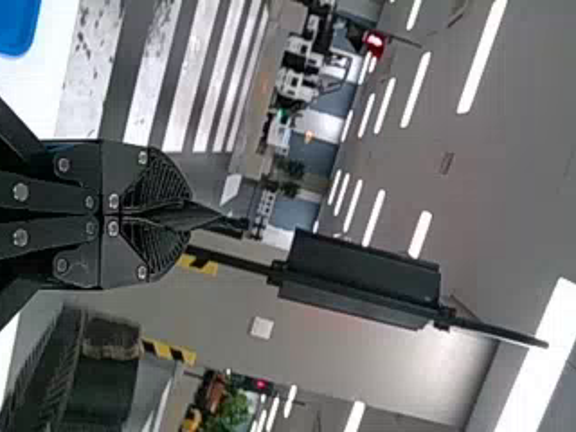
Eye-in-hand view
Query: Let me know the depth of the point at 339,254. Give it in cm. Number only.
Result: 170.0
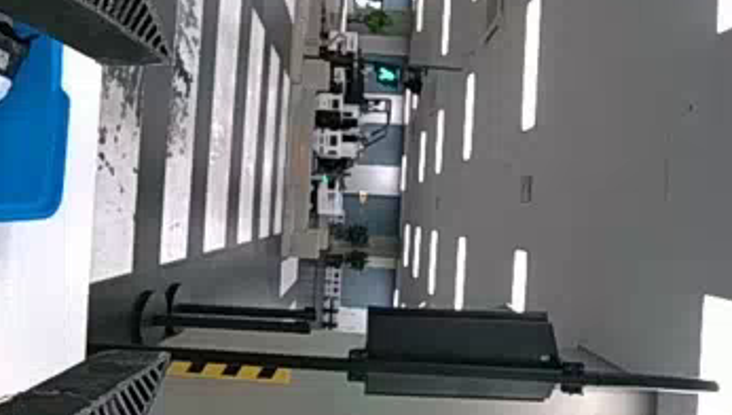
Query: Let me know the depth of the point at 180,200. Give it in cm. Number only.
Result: 262.7
